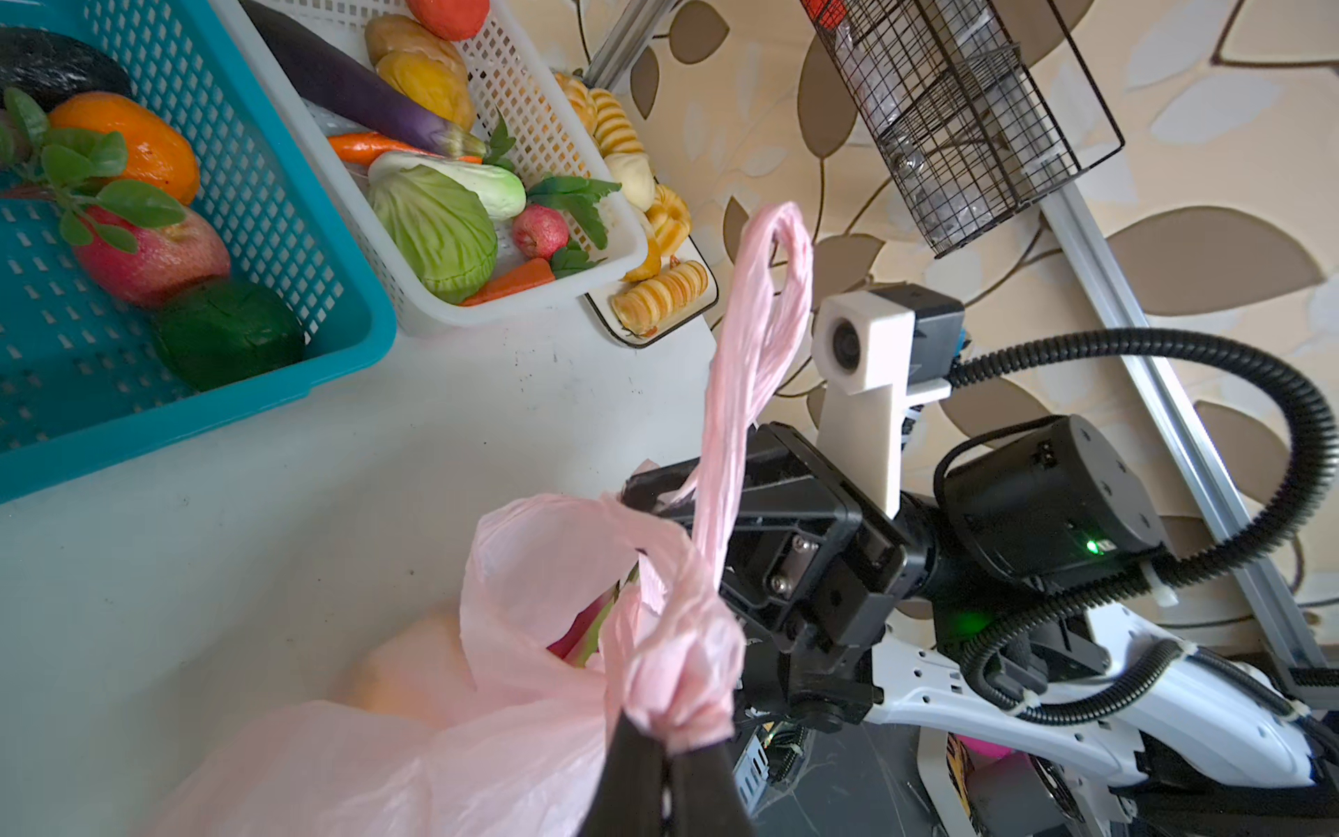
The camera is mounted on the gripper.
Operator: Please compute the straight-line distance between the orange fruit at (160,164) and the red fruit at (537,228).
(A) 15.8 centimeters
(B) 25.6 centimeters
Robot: B
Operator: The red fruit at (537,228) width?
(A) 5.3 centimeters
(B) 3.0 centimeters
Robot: A
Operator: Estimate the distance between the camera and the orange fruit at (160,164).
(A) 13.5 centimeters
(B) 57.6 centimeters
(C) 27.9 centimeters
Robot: C
